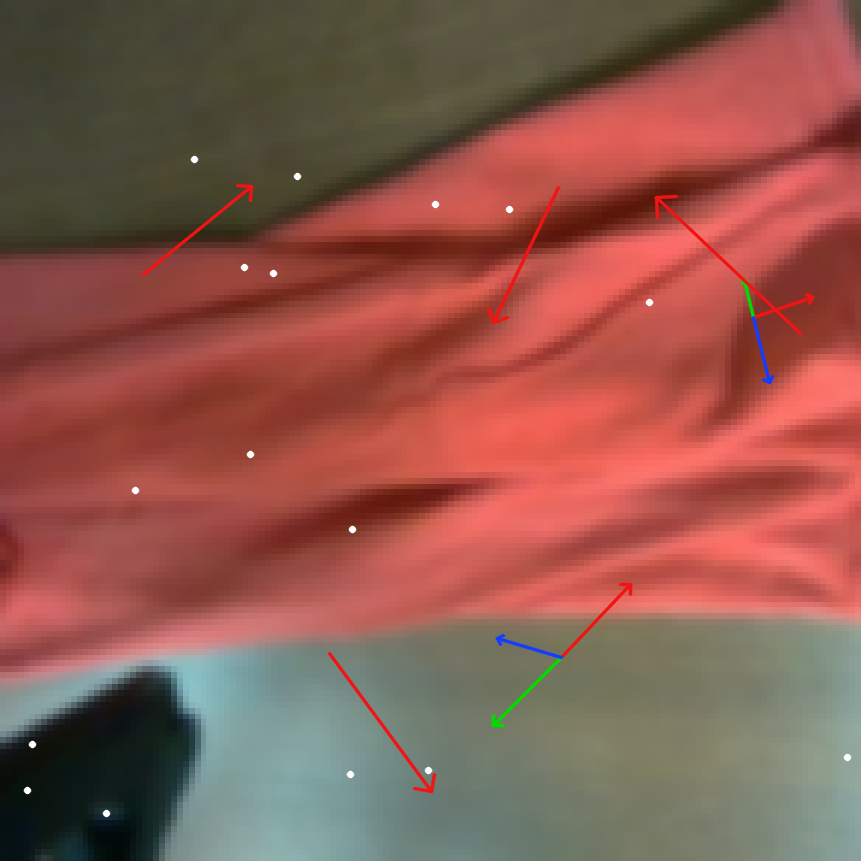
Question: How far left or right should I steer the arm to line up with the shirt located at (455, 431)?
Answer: Left 32 millimetres.

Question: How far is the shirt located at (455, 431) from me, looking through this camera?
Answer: 266 millimetres.

